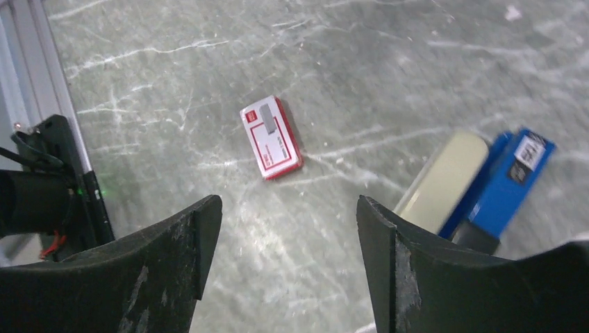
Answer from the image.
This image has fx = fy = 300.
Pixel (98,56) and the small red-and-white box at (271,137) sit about 253 mm from each other.
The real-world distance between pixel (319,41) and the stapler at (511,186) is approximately 202 mm.
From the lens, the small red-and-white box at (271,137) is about 273 mm away.
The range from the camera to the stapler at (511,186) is 197 mm.
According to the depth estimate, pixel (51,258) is 323 mm from the camera.
